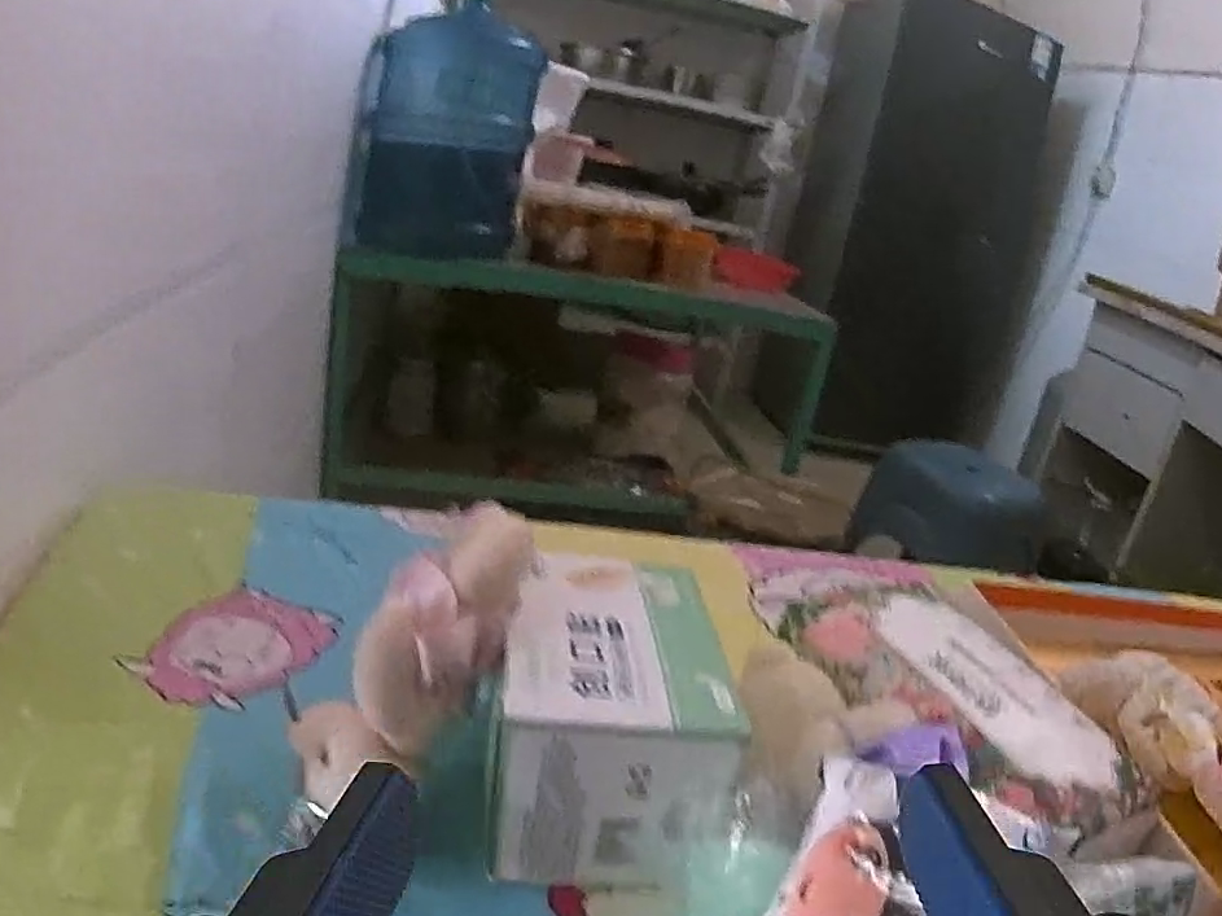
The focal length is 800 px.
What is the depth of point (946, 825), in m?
0.097
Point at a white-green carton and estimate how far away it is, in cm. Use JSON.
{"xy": [618, 730], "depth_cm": 19.8}
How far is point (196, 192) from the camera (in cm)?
46.2
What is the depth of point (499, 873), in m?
0.219
